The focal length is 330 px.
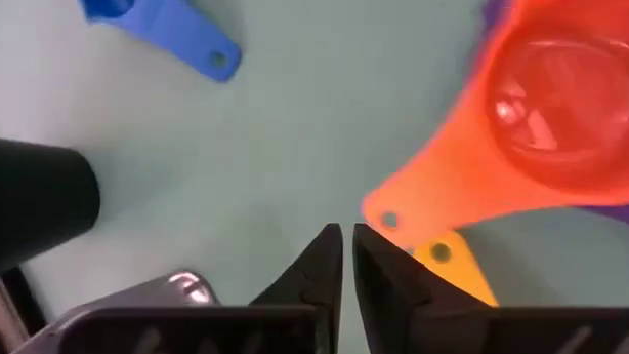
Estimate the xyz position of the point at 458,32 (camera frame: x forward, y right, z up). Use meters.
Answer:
(0.172, 0.075, 0.075)

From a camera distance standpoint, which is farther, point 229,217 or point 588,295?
point 229,217

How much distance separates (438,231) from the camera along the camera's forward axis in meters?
0.184

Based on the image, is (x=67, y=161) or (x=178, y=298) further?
(x=67, y=161)

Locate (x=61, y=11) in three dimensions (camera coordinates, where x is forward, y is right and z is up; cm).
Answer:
(27.0, -20.5, 13.4)

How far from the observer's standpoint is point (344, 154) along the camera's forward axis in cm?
20.1

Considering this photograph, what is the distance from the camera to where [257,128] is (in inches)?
8.66

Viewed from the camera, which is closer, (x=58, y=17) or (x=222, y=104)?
(x=222, y=104)

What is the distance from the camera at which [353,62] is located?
0.193 m

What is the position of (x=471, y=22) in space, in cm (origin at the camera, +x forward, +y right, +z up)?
(16.9, 8.1, 8.0)

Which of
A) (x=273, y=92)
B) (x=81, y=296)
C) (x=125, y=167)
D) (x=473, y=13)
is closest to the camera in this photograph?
(x=473, y=13)

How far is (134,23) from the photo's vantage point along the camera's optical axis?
0.696 ft

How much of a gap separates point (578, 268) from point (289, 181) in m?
0.163

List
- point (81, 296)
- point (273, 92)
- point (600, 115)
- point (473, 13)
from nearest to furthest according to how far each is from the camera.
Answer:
1. point (600, 115)
2. point (473, 13)
3. point (273, 92)
4. point (81, 296)

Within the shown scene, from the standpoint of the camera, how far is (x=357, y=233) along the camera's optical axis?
9.7 centimetres

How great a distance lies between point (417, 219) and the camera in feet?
0.617

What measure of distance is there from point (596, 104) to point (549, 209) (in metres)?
0.053

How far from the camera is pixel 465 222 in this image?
179 millimetres

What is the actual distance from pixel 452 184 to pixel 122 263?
0.872 ft

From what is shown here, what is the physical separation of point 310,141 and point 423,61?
79mm

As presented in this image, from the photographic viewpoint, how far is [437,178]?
0.182 metres

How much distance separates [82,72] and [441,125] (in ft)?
0.914

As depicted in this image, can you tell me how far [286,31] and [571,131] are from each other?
0.530ft
